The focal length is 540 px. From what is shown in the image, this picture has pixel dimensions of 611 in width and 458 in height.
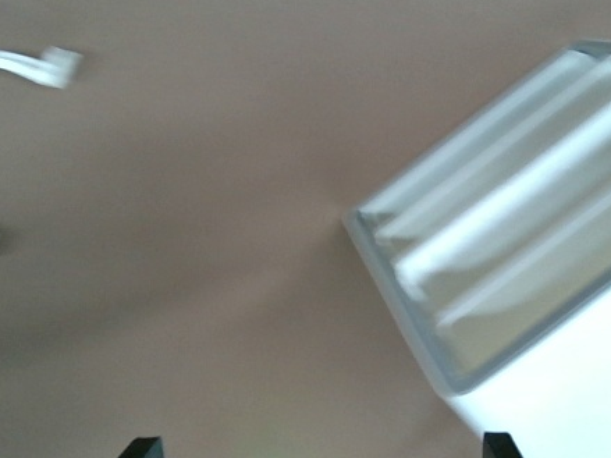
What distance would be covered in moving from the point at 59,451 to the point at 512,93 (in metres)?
0.586

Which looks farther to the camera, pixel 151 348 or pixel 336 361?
pixel 336 361

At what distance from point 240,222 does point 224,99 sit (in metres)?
0.113

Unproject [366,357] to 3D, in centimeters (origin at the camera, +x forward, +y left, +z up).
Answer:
(59.6, -6.9, -14.3)

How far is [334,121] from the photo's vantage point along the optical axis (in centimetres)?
49.4

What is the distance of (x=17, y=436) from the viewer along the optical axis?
56.7 cm

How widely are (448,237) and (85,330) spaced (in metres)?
0.360

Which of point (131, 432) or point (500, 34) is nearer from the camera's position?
point (500, 34)

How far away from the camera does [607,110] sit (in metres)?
0.363

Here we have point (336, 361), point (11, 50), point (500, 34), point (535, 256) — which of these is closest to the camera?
point (535, 256)

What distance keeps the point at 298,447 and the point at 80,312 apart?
288mm

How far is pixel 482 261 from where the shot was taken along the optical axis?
376 mm

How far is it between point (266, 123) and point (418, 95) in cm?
14.2

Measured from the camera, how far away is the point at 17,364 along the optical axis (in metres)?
0.539

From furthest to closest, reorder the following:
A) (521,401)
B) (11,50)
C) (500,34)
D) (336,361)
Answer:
(336,361) → (500,34) → (11,50) → (521,401)

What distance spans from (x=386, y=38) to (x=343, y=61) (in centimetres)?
4.3

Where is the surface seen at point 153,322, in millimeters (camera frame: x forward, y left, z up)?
(544, 147, -92)

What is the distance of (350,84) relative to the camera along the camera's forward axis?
483 millimetres

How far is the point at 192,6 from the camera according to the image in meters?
0.444

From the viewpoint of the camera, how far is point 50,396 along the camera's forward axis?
1.826 ft

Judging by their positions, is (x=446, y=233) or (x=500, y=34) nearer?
(x=446, y=233)

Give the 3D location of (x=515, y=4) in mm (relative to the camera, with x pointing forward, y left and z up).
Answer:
(476, -191, 204)

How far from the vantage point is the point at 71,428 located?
57.3 centimetres
